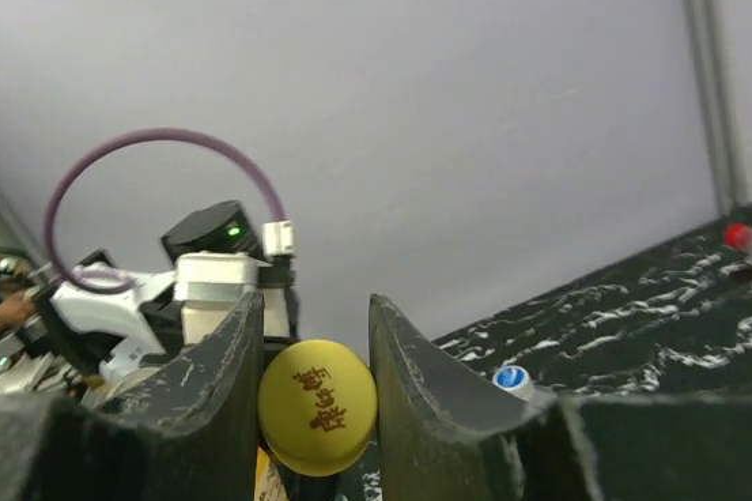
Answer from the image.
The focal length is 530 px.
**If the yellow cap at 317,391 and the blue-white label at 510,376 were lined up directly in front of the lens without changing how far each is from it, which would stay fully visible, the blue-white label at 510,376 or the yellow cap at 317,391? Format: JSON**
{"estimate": "the yellow cap"}

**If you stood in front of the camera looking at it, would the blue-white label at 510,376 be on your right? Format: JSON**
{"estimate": "no"}

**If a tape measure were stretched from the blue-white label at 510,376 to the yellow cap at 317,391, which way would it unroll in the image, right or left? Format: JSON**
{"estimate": "left"}

